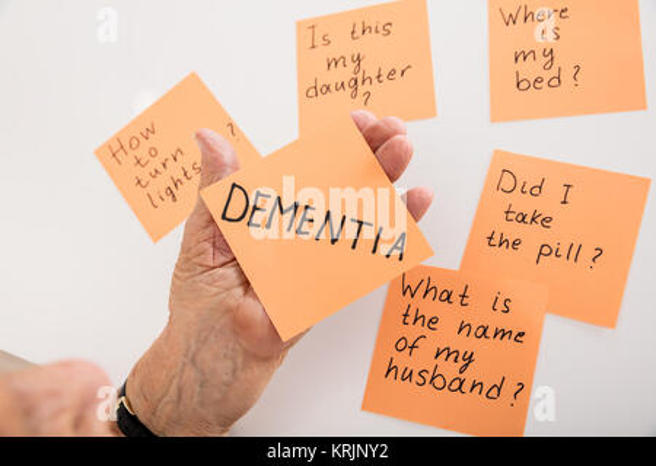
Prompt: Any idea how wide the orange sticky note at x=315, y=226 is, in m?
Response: approximately 0.087 m

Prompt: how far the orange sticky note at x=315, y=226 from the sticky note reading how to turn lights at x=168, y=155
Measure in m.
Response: approximately 0.107 m

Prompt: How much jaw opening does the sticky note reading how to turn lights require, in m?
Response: approximately 0.072 m

